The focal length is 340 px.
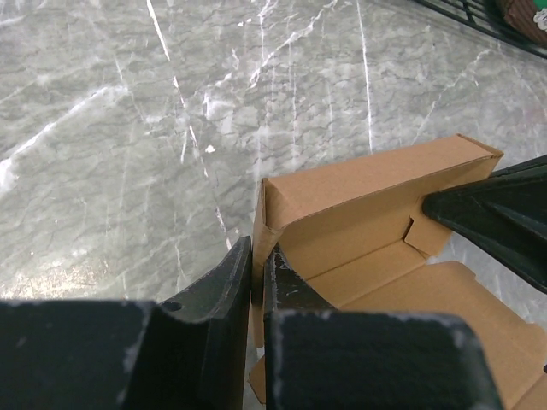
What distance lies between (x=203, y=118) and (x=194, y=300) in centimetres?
18.6

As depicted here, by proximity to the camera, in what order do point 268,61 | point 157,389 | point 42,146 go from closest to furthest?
point 157,389 < point 42,146 < point 268,61

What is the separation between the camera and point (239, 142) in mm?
247

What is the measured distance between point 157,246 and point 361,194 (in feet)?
0.438

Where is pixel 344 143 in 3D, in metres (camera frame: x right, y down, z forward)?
(0.060, -0.053, 0.282)

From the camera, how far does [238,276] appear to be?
0.098 metres

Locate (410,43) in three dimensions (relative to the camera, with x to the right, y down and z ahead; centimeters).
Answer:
(14.9, -17.7, 35.7)

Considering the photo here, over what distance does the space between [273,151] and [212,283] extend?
0.572ft

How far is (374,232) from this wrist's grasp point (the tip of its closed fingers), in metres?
0.086

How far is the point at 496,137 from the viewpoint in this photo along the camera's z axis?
36.3cm

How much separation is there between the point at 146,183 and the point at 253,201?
0.072 meters

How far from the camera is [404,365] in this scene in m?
0.030

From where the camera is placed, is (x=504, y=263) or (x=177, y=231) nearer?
(x=504, y=263)

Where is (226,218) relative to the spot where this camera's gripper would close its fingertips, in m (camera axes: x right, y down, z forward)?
(-0.025, -0.010, 0.077)

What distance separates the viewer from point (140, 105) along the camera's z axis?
8.95 inches

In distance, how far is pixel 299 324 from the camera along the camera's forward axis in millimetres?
33

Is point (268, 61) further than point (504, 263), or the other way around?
point (268, 61)

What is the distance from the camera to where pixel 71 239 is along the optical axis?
0.621 ft

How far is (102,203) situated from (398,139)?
0.250 m

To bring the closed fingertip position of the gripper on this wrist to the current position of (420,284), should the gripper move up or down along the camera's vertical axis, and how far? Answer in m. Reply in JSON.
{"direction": "down", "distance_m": 0.028}

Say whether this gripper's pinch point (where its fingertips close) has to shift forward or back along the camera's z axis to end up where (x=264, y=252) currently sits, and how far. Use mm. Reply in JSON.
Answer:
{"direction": "back", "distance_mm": 32}

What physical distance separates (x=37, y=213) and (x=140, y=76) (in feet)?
0.372

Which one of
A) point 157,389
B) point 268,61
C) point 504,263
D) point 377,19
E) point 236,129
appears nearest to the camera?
point 157,389

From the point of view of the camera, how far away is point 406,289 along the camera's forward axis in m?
0.196

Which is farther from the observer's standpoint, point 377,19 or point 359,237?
point 377,19

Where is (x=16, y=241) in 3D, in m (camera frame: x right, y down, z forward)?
(-0.139, 0.019, 0.180)

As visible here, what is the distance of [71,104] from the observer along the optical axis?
0.211 m
